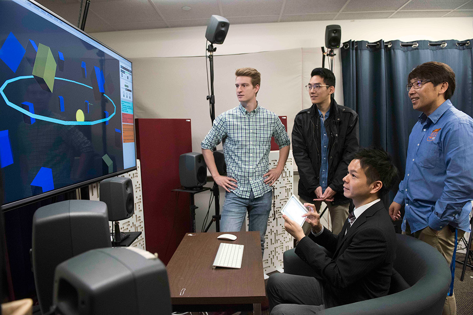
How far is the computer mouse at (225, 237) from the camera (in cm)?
165.9
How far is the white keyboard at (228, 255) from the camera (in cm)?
141.6
